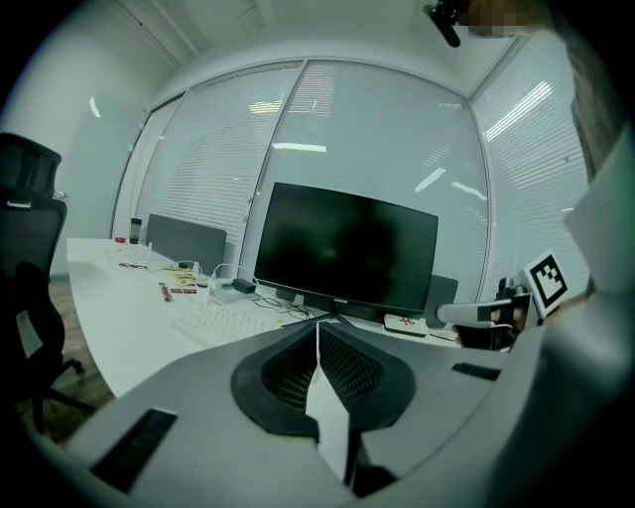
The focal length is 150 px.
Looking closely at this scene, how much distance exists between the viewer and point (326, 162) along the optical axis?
0.642 m

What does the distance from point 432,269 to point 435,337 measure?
0.304 meters

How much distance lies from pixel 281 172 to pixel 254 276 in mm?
505

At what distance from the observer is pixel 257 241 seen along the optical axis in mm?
673

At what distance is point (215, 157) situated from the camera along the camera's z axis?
702 mm

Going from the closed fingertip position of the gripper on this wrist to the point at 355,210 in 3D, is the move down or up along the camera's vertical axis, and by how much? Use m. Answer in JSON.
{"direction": "up", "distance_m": 0.191}

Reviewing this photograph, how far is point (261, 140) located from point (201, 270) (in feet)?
2.483

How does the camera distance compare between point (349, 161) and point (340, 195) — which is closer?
point (340, 195)

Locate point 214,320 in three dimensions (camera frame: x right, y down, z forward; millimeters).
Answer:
(-259, 174, 317)

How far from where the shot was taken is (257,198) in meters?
0.674

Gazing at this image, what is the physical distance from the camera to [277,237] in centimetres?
48.8

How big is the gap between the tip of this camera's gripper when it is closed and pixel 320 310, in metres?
0.518

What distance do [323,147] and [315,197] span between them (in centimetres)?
36.9

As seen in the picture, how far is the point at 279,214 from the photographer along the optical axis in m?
0.489

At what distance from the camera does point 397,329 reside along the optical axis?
0.453 meters

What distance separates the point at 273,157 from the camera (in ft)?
2.193

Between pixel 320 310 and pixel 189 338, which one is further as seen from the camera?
pixel 320 310

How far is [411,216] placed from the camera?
467 mm

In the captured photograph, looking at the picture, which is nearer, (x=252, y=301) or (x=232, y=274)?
(x=252, y=301)

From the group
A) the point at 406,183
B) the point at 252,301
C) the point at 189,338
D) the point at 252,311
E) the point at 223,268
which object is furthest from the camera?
the point at 223,268

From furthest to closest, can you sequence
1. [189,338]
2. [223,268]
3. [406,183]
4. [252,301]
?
[223,268] → [406,183] → [252,301] → [189,338]

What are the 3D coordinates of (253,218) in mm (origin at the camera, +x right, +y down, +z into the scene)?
(-304, -161, 675)

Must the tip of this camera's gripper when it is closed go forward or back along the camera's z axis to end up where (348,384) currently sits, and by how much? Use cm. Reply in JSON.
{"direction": "back", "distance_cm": 3.7}

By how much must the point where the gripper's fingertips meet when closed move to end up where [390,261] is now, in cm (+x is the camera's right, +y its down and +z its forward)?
(23.4, -2.4, 35.6)

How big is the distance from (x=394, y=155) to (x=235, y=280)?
0.920 metres

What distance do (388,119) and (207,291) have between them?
1.153 metres

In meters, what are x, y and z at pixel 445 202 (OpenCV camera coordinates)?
(0.632, -0.244, 0.582)
